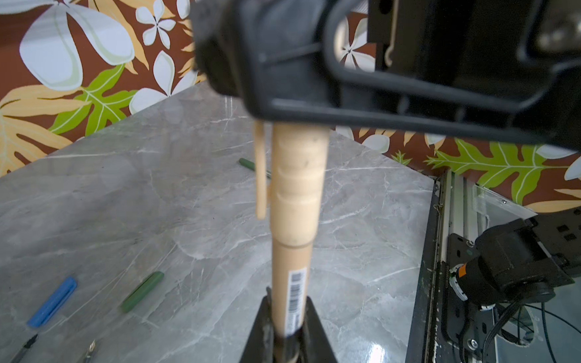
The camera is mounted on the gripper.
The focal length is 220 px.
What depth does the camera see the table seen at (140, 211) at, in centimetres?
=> around 38.4 centimetres
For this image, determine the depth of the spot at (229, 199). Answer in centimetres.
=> around 43.1 centimetres
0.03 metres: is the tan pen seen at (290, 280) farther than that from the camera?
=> yep
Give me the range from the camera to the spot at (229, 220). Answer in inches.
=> around 15.8 inches
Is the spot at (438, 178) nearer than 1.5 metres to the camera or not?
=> yep
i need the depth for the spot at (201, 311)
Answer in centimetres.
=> around 30.8 centimetres
